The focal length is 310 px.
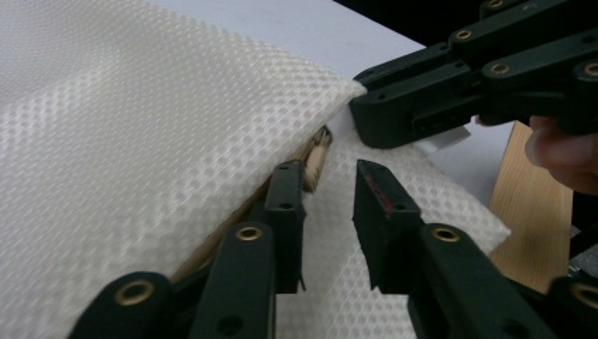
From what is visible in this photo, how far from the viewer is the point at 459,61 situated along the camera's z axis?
11.7 centimetres

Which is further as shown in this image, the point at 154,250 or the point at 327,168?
the point at 327,168

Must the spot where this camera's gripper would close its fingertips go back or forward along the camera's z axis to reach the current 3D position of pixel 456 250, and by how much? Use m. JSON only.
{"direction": "back", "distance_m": 0.054}

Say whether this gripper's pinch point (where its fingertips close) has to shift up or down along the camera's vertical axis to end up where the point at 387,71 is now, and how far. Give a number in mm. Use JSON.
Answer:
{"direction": "up", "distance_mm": 50}

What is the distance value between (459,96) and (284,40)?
19.9cm

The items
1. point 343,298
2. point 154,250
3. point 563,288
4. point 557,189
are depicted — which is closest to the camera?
point 563,288

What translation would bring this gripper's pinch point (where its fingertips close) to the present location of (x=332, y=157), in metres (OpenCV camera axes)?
(0.005, -0.013, 0.020)

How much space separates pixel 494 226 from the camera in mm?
122

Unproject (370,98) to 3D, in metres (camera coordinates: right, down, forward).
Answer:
(0.029, -0.029, 0.123)

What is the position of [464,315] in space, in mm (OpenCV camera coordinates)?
(25, 22, 46)

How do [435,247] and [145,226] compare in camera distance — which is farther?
[145,226]

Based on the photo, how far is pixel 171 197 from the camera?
10.1cm

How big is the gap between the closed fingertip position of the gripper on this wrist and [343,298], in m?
0.047

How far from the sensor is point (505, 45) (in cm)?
12.2

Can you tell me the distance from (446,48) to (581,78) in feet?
0.173

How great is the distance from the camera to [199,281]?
0.064 meters

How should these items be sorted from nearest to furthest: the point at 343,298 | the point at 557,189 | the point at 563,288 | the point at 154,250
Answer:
the point at 563,288 < the point at 154,250 < the point at 343,298 < the point at 557,189

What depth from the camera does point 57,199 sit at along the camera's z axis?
0.136 meters

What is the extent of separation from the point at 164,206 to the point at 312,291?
2.57 inches

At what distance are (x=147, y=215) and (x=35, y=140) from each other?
0.337 ft

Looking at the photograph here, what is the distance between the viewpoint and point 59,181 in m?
0.142

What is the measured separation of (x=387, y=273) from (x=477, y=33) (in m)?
0.109

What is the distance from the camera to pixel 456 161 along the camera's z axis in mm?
223

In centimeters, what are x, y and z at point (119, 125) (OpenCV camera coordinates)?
(-9.4, -2.3, 15.8)

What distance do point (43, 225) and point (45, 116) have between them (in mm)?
68

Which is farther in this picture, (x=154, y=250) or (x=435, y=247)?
(x=154, y=250)

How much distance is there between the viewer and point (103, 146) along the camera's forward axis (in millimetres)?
153
